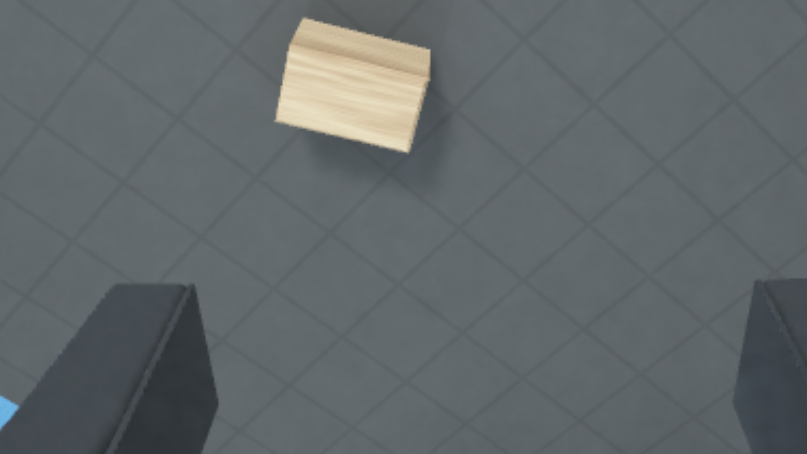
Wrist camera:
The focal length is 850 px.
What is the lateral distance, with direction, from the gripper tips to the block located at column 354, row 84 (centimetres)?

Left: 3.1 centimetres

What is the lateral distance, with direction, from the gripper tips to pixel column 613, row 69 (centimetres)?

Right: 4.4 centimetres

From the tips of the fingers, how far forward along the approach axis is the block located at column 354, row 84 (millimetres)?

133 millimetres

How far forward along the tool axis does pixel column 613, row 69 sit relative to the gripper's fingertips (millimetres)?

160 millimetres

